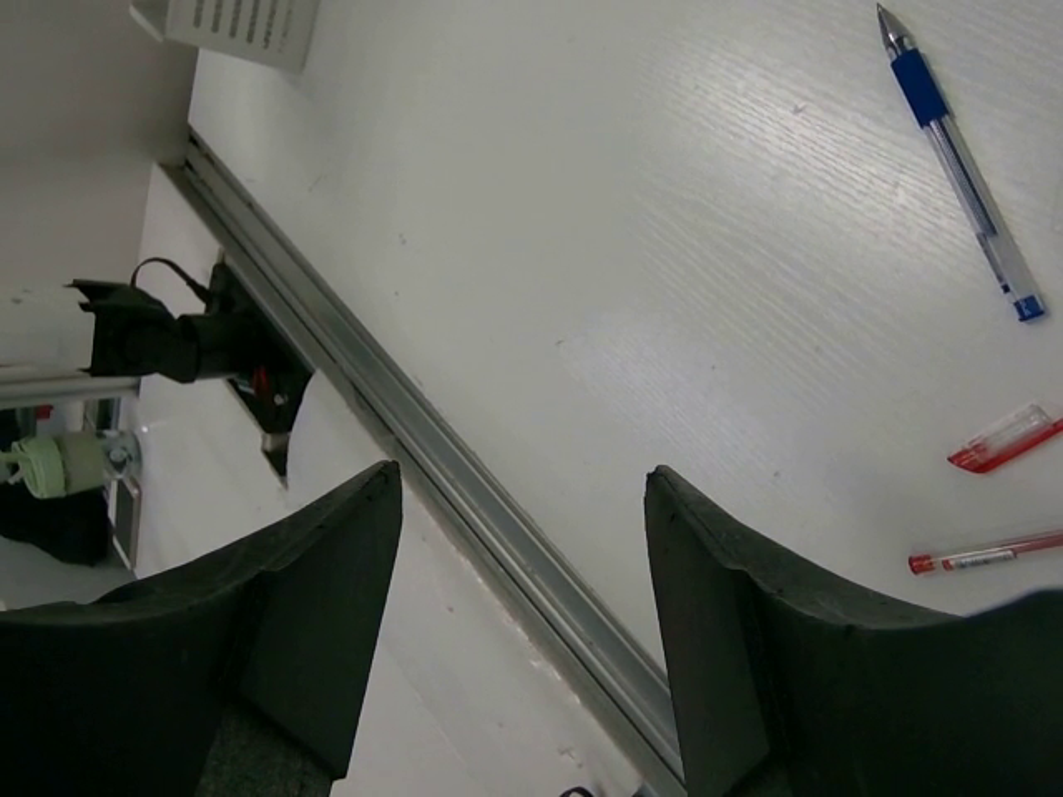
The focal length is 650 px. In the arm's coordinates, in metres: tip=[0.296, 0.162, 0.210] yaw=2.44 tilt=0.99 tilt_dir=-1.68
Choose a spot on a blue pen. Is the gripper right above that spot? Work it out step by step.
Blue pen: at (920, 90)
Spot straight below the gripper: (812, 402)
Gap right in the image ≈ 0.040 m
Gap up in the image ≈ 0.125 m
Image right, in the arm's axes = (cos(yaw), sin(yaw)) = (cos(2.44), sin(2.44)) = (-0.764, 0.645)
Image up, in the arm's axes = (-sin(yaw), cos(yaw)) = (-0.645, -0.764)
Move = gap right * image right + gap up * image up = 0.040 * (-0.764, 0.645) + 0.125 * (-0.645, -0.764) = (-0.111, -0.070) m
Goal = tip + move = (0.296, 0.162) + (-0.111, -0.070) = (0.185, 0.092) m
Length of the move = sqrt((-0.111)^2 + (-0.070)^2) = 0.131 m
Lined up (within 0.02 m)? 0.131 >= 0.02, so no
